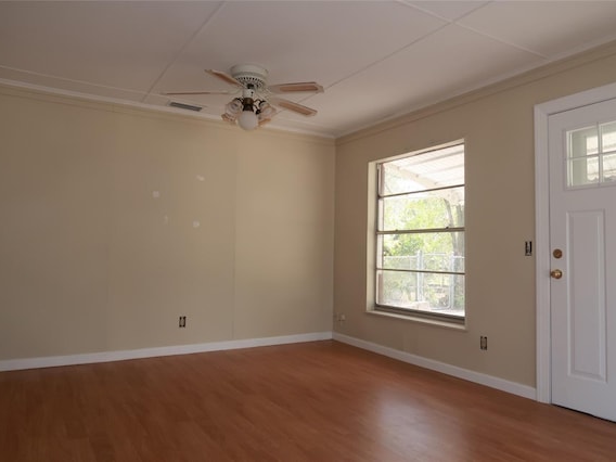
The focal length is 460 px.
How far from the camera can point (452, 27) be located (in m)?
3.09

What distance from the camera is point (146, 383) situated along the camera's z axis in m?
3.93

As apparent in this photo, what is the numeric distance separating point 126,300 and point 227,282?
43.2 inches

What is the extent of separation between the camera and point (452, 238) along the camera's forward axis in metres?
4.54

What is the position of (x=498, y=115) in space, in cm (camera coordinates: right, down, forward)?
(167, -101, 397)

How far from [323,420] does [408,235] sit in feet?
8.46

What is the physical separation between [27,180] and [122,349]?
1.88 m

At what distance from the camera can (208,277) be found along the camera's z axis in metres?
5.24

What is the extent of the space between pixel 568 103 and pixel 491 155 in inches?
29.5

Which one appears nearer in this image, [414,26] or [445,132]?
[414,26]

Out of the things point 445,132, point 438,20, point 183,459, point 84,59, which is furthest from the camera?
point 445,132

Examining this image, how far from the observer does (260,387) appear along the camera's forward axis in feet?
12.6

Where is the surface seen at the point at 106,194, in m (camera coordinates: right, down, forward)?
(-2.05, -0.37, 4.75)

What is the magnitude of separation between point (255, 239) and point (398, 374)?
232 cm

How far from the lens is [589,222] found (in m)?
3.27

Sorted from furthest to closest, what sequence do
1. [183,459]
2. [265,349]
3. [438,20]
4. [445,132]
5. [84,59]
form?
[265,349], [445,132], [84,59], [438,20], [183,459]

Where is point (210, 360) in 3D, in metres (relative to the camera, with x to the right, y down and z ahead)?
(-1.00, 1.33, 4.75)

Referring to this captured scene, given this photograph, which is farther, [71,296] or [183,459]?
[71,296]

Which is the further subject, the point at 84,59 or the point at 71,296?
the point at 71,296

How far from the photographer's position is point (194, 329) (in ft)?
16.9

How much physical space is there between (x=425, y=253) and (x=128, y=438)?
329 cm

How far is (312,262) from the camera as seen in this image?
5954mm

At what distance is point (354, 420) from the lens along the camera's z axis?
3.10m
